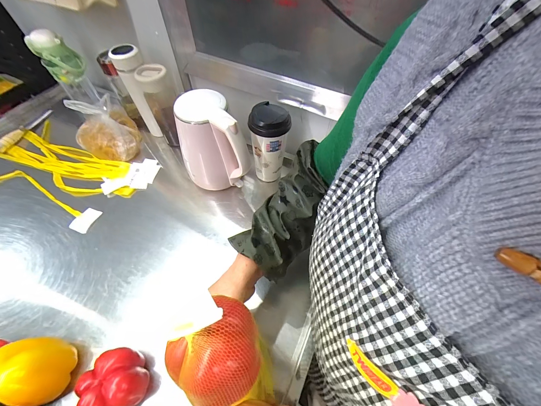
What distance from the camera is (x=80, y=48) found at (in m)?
0.75

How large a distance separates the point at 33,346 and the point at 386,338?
48.7 centimetres

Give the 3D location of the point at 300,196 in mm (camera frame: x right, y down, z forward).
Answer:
(47, -10, 377)

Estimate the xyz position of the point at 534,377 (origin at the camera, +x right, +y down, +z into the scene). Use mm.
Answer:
(131, 87, 119)

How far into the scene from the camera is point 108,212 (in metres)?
0.58

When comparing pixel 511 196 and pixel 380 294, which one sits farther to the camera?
pixel 380 294

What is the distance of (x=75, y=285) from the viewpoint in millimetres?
482

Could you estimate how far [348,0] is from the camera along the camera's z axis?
0.37 metres

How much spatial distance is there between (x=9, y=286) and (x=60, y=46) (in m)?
0.60

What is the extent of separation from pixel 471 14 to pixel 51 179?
851 mm

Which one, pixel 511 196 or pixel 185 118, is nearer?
pixel 511 196

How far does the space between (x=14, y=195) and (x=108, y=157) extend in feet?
0.78

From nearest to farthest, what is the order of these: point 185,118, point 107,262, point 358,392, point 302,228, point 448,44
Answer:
point 448,44 → point 358,392 → point 302,228 → point 185,118 → point 107,262

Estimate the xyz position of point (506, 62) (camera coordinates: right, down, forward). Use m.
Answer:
(0.139, -0.083, 0.140)

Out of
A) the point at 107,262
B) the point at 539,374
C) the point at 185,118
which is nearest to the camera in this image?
the point at 539,374

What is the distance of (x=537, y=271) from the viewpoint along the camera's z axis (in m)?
0.11

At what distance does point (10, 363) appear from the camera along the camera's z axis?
1.070 feet

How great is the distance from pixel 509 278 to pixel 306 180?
0.907ft

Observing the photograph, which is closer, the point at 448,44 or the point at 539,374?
the point at 539,374

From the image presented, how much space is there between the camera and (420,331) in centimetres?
14.3

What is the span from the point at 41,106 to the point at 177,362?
3.927ft

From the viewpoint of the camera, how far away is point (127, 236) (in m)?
0.55

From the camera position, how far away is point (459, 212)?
136 mm
